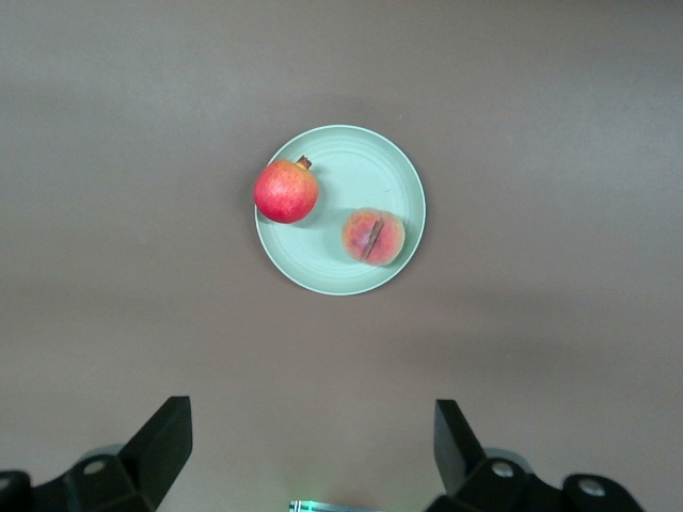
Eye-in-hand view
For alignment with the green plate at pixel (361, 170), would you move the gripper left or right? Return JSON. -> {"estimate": "right"}
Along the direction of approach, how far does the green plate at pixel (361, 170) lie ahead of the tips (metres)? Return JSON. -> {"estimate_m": 0.410}
